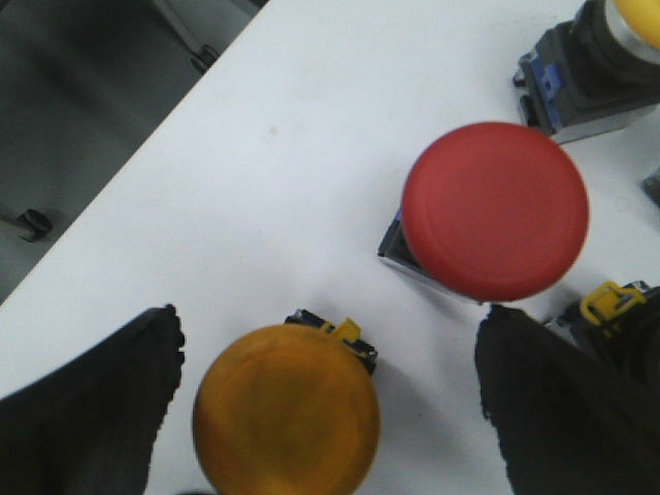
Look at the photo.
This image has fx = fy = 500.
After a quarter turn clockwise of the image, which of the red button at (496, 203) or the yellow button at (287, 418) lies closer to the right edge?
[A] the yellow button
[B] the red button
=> [B] the red button
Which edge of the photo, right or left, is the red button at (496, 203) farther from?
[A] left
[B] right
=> [A] left
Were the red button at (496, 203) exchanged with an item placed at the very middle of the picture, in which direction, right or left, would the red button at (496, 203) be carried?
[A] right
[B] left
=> [B] left
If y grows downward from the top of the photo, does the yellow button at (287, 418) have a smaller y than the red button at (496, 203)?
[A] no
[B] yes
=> [A] no
